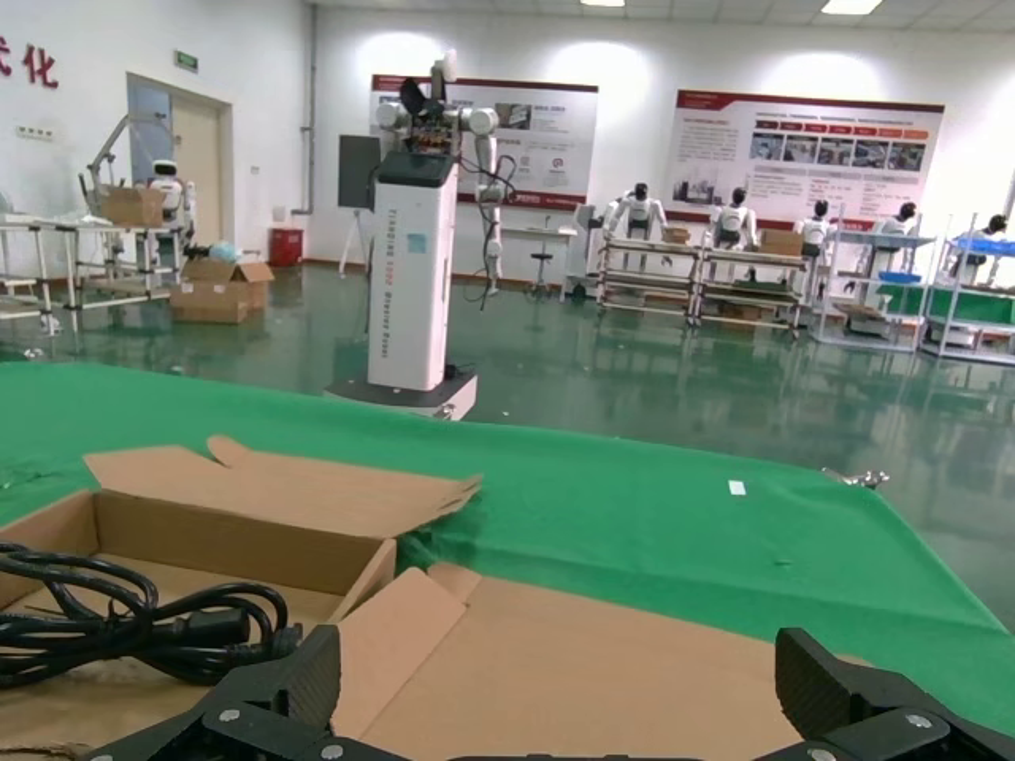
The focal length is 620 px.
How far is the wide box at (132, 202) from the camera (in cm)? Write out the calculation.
Actual size ≈ 28.4 cm
Endpoints: (131, 225), (133, 187)
Size in pixels = √((133 - 131)² + (225 - 187)²) = 38 px
Distance = focal length · actual size / size in pixels = 620 · 28.4 / 38 = 463.4 cm
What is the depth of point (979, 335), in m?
5.40
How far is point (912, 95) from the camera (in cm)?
588.3
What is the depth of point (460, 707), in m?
0.34
